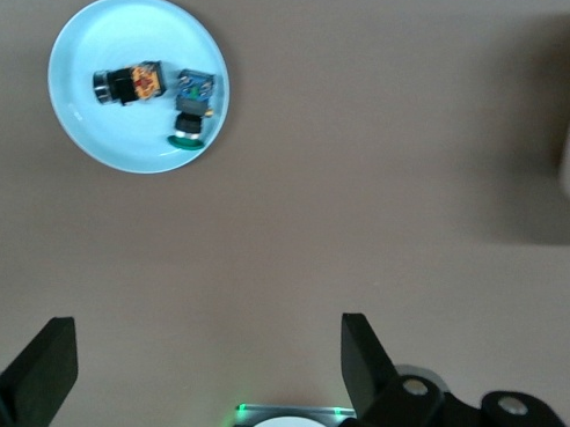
Before grasping the light blue plate at 124,30, what lateral and vertical alignment move is needed, in mm?
Answer:
107mm left / 161mm up
With 200mm more along my pointing direction, would I still be short of the light blue plate at 124,30? (Y/N)
Answer:
Y
